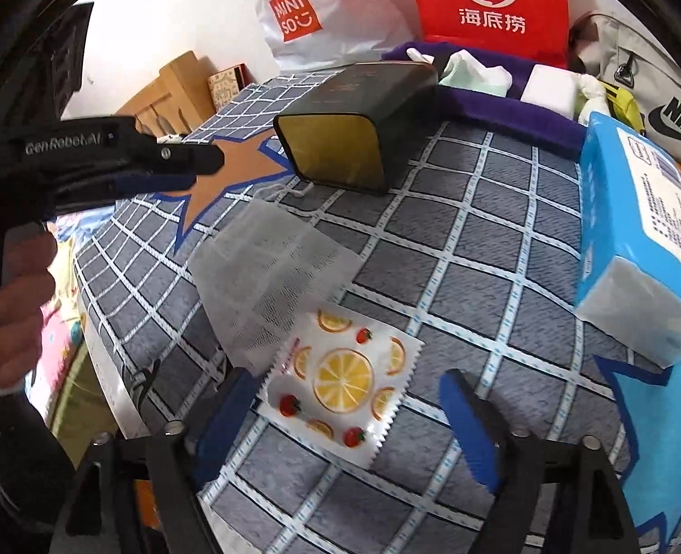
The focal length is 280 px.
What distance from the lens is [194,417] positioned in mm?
72

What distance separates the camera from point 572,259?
0.405 feet

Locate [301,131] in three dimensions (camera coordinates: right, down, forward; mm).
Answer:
(-26, -96, 166)

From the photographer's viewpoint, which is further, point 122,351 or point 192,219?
point 192,219

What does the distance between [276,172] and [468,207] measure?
15.7cm

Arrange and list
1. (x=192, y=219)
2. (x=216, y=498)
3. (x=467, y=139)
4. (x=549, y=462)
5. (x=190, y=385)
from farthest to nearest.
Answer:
(x=192, y=219), (x=467, y=139), (x=190, y=385), (x=216, y=498), (x=549, y=462)

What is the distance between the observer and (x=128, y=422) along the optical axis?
0.132 metres

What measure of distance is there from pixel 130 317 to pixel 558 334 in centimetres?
28.7

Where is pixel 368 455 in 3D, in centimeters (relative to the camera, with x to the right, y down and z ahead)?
(1.2, 7.7, 10.3)

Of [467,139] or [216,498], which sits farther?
[467,139]

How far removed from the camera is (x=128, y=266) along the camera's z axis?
220 millimetres

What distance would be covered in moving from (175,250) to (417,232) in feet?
0.635

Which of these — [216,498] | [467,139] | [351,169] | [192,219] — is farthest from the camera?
[192,219]

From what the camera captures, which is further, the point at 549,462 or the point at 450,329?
the point at 450,329

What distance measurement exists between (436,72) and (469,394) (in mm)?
235

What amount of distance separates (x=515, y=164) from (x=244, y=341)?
0.737 ft

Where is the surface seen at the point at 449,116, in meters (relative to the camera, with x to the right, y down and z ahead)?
(0.098, -0.149, 0.212)

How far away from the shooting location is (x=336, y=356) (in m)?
0.130

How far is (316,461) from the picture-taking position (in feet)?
0.349

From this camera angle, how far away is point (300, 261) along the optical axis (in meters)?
0.166

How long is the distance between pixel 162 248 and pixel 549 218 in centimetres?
30.7

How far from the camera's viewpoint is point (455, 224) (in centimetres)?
15.5

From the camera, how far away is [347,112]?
0.453 feet
